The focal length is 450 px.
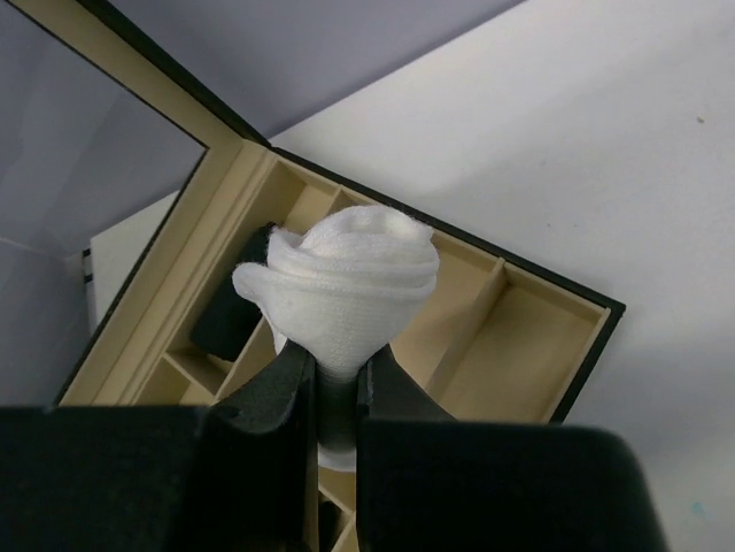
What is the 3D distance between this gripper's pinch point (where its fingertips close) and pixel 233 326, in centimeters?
18.5

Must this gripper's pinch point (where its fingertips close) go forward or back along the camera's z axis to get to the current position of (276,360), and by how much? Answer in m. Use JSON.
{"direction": "back", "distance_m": 0.044}

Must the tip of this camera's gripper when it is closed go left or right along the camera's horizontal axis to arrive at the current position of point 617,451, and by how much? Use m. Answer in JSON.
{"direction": "right", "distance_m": 0.025}

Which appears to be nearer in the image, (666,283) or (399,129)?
(666,283)

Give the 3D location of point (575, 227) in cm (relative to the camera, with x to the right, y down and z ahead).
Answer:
(13.4, -3.3, 28.4)

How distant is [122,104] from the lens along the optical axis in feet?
0.99

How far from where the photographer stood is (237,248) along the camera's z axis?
0.33 meters

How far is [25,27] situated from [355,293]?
0.25 metres

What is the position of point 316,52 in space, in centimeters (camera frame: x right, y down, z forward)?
(-3.7, -16.9, 33.4)

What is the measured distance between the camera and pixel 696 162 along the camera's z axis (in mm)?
268

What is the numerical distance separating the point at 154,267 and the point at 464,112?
25.3 centimetres

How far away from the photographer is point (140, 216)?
42.2 cm

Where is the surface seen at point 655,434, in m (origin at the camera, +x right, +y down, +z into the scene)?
(0.159, 0.085, 0.244)

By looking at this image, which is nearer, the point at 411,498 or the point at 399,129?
the point at 411,498

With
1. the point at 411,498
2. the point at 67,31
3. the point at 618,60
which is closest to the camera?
the point at 411,498

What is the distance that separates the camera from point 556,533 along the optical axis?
0.03 meters

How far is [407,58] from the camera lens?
14.25 inches

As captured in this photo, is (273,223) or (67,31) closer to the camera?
(67,31)

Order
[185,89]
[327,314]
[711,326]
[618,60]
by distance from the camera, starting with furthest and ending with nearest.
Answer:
[618,60]
[185,89]
[711,326]
[327,314]

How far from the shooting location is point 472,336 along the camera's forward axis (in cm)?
27.9

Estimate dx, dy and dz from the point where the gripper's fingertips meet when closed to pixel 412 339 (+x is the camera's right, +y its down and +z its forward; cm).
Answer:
(3.7, 2.3, 15.0)

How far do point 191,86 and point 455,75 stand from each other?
0.19 m

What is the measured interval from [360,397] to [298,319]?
31 millimetres

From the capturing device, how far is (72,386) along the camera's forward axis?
314 millimetres

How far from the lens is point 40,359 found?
39.7cm

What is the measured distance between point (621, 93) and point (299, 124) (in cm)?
24.6

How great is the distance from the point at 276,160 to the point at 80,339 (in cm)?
28.6
